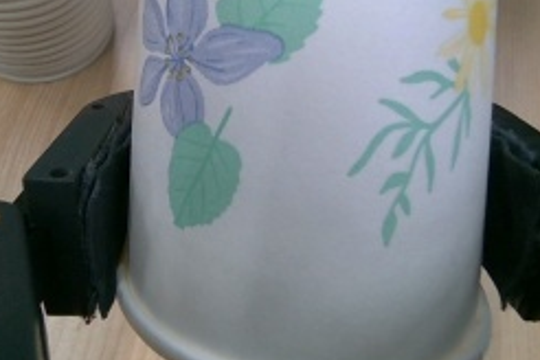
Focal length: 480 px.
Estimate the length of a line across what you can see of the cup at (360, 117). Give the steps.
True size ≈ 5.5 cm
Opposite edges: (134, 110), (489, 122)
Size in the image = sqrt((489 - 134)^2 + (122 - 110)^2) = 355 px
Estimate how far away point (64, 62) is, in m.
0.219
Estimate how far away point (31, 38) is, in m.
0.196
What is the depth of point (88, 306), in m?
0.075
